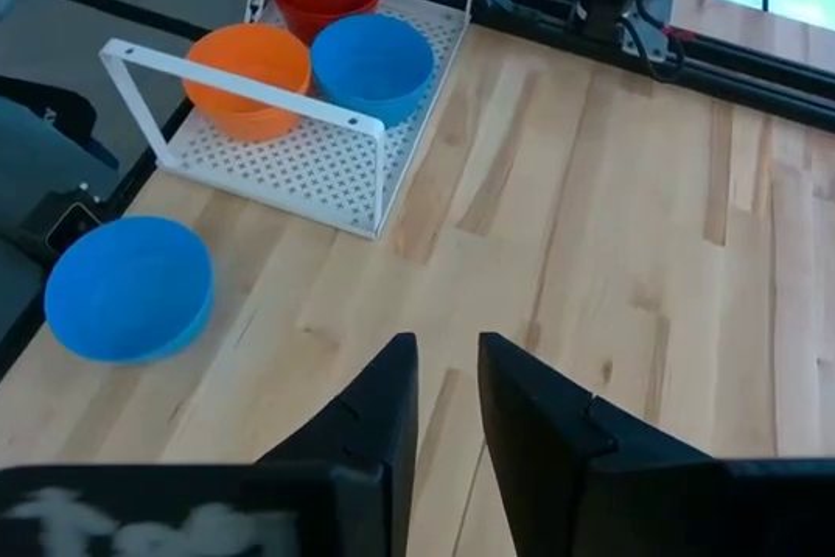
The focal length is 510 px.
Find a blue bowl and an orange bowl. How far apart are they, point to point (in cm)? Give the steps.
Blue bowl: pixel (128, 294), depth ≈ 41.6 cm
Orange bowl: pixel (252, 50), depth ≈ 50.1 cm
Difference in the image plane ≈ 25.1 cm
Depth difference = 50.1 − 41.6 = 8.5 cm
Distance = √(difference in the image plane² + depth difference²) = √(25.1² + 8.5²) = 26.5 cm
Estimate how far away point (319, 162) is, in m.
0.49
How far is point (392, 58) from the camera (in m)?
0.51
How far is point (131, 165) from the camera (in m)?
0.48
